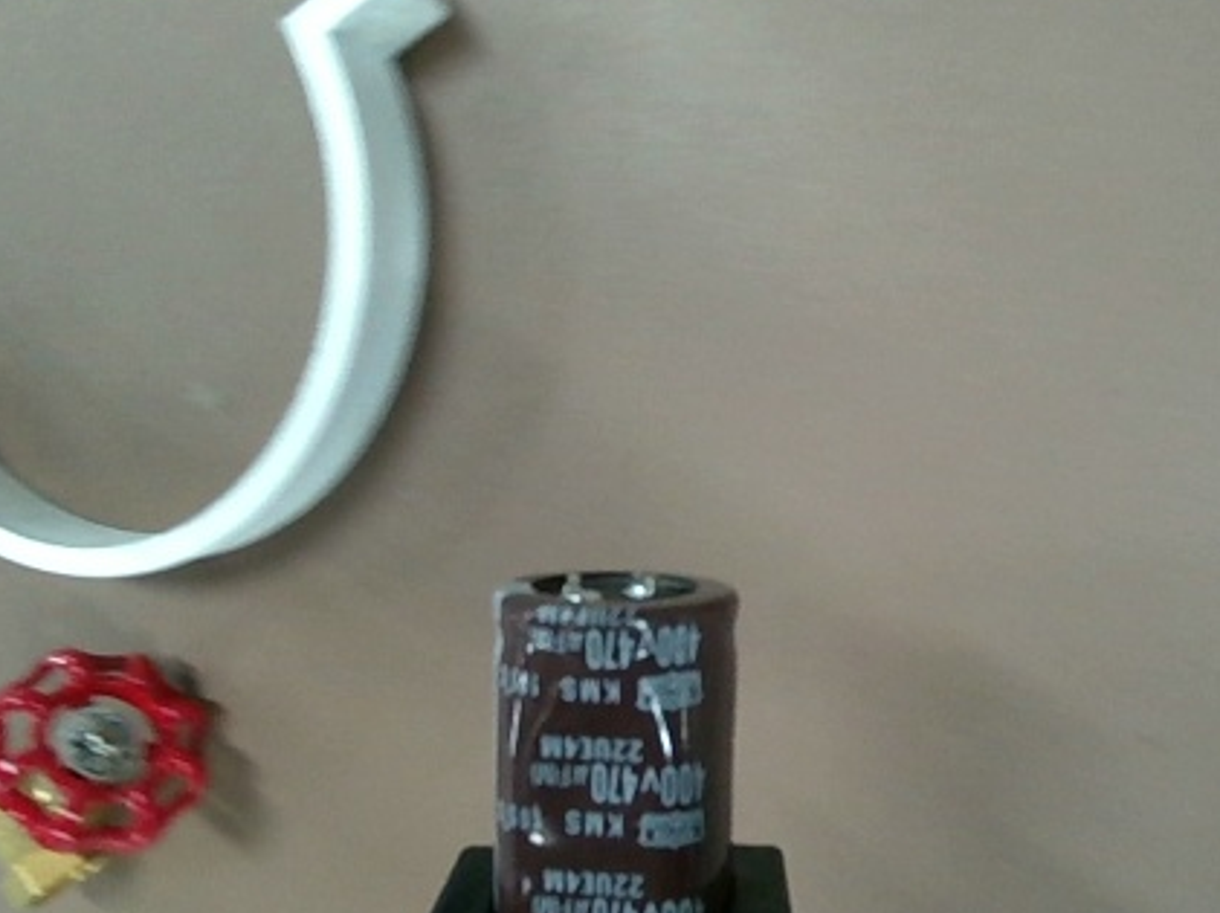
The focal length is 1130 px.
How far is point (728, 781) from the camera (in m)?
0.138
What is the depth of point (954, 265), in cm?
22.4
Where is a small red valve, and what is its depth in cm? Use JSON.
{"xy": [94, 752], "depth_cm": 26.2}
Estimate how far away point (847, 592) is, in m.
0.239
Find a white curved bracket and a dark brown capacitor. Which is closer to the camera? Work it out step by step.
White curved bracket: at (346, 311), depth ~ 23.5 cm
Dark brown capacitor: at (612, 818), depth ~ 12.7 cm
Compare the depths: 12.7 < 23.5
Closer to the camera: dark brown capacitor
